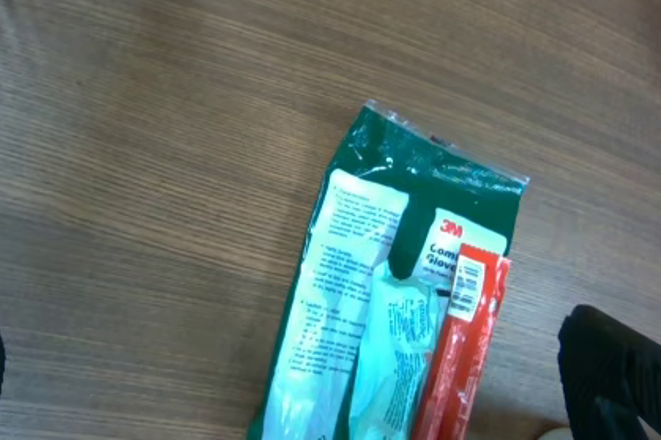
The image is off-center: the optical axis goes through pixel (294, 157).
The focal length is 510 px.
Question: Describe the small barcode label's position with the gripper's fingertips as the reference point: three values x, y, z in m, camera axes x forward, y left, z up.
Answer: (0.184, -0.097, -0.034)

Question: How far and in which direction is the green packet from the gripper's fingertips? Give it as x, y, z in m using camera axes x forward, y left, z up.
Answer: (0.218, -0.074, 0.007)

